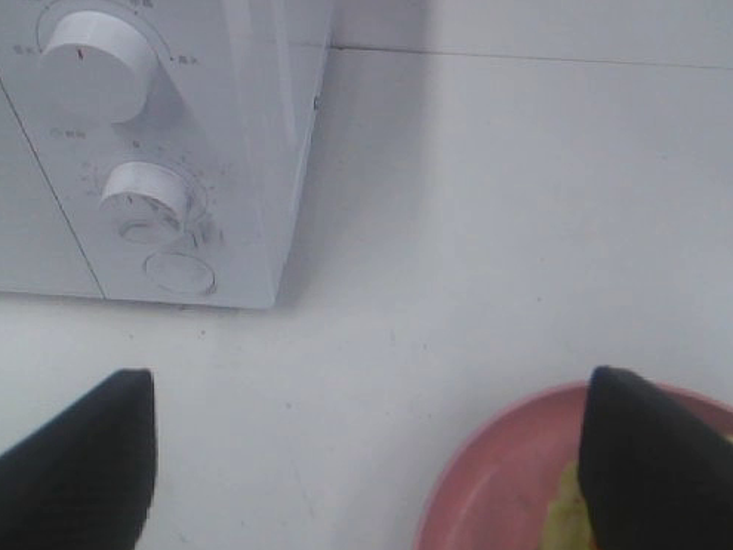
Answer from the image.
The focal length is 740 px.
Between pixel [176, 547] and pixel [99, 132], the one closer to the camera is pixel [99, 132].
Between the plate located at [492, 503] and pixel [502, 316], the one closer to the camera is the plate located at [492, 503].
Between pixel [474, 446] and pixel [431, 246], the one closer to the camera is pixel [474, 446].
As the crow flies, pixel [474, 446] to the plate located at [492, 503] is 2.7 cm.
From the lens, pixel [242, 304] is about 40.0 cm away.
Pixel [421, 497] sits 36.2 cm from the camera.
